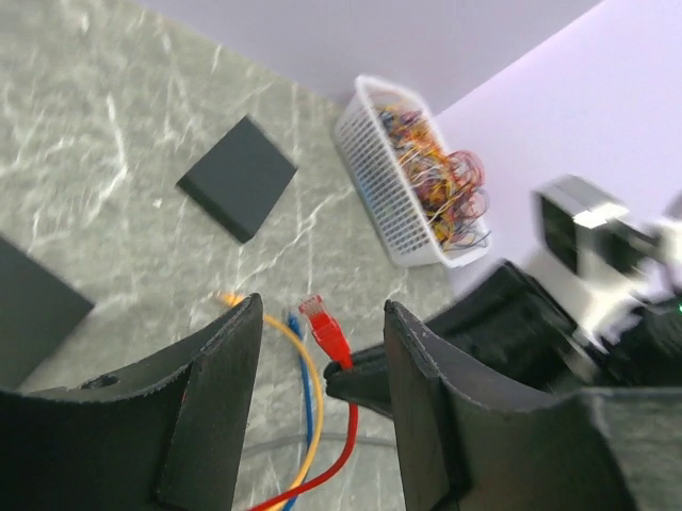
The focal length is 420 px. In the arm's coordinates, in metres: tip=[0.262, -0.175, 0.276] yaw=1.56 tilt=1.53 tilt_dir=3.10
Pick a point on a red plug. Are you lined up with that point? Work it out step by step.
Red plug: pixel (327, 334)
Spot straight below the gripper: (70, 431)
Gap right in the picture ≈ 0.039 m
Gap up in the picture ≈ 0.015 m
Picture right, in the arm's axes = (cos(yaw), sin(yaw)) = (cos(1.56), sin(1.56)) = (0.011, 1.000)
Picture up, in the arm's axes = (-sin(yaw), cos(yaw)) = (-1.000, 0.011)
Move = gap right × picture right + gap up × picture up = 0.039 × (0.011, 1.000) + 0.015 × (-1.000, 0.011) = (-0.015, 0.039) m
Target = tip + move = (0.262, -0.175) + (-0.015, 0.039) = (0.247, -0.136) m
Length of the move = √((-0.015)² + 0.039²) = 0.042 m
Lined up (within 0.02 m)? 0.042 ≥ 0.02, so no
